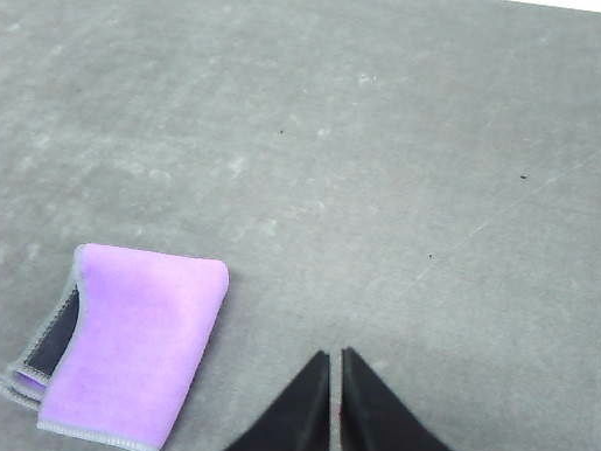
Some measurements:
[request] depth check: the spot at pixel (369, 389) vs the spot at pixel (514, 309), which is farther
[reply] The spot at pixel (514, 309)
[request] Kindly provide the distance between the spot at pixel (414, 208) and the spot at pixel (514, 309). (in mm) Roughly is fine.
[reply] 116mm
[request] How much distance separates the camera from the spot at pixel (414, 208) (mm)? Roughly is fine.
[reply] 439mm
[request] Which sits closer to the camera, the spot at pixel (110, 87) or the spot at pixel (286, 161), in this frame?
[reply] The spot at pixel (286, 161)
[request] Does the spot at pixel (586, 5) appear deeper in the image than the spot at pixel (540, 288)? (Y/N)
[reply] Y
